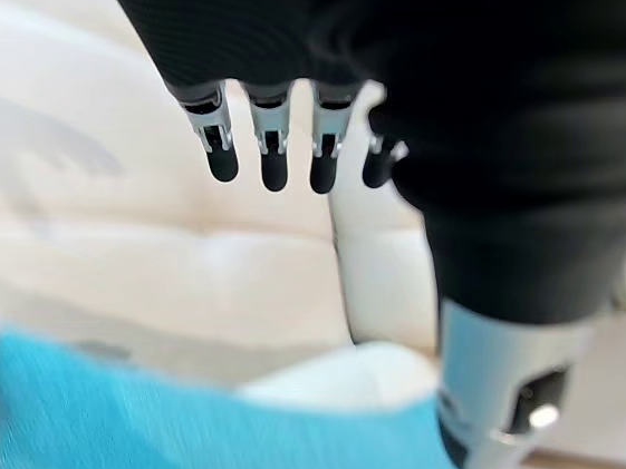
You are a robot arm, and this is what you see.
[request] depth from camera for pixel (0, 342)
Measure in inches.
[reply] Roughly 4.7 inches.
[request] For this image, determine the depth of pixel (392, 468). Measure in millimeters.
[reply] Roughly 181 millimeters from the viewpoint.
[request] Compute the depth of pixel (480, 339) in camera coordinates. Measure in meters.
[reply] Roughly 0.059 meters.
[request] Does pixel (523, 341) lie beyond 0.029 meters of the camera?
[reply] yes
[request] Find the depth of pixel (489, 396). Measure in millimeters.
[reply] Somewhere near 63 millimeters.
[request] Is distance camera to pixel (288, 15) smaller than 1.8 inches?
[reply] no
